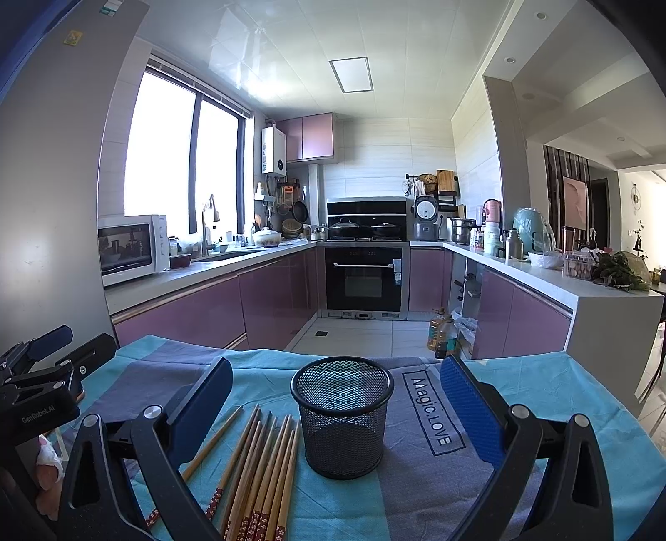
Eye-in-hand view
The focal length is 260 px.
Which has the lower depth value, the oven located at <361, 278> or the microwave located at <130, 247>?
The microwave.
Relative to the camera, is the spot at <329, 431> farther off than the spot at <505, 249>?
No.
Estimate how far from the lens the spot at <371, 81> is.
About 1.70 metres.
